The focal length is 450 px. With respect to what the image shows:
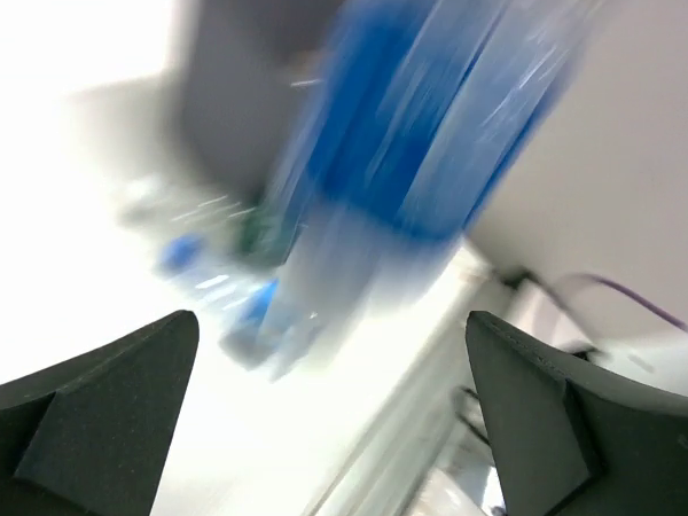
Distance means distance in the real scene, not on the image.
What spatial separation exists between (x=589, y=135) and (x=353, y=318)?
1.207ft

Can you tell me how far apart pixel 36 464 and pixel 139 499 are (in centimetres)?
4.3

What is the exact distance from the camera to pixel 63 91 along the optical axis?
48.7 centimetres

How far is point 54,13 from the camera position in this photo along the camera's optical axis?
54.2 cm

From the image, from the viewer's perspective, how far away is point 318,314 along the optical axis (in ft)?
1.38

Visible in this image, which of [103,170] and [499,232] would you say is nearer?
[103,170]

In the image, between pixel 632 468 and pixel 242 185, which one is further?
pixel 242 185

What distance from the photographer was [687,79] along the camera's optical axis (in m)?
0.47

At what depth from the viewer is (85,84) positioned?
0.51 m

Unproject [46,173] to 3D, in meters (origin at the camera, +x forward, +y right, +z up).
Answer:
(0.425, -0.282, 0.080)

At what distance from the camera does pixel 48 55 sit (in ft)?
1.65

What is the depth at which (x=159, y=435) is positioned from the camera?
120 millimetres

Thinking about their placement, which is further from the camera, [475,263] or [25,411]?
[475,263]

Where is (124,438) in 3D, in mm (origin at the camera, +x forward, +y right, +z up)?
(102, -51, -42)

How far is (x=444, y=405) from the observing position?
0.52 metres

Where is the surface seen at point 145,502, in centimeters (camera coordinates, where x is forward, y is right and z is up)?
(11.2, -5.1, -6.3)

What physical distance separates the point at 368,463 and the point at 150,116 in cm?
45.6

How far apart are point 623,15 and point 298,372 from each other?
1.659 ft

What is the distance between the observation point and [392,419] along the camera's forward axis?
472 millimetres

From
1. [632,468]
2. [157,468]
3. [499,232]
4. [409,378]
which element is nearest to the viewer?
[632,468]

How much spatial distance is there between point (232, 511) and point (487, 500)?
26.3 cm

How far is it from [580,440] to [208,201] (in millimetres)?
477

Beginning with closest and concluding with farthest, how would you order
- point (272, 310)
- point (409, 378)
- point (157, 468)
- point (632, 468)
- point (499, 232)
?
1. point (632, 468)
2. point (157, 468)
3. point (272, 310)
4. point (409, 378)
5. point (499, 232)
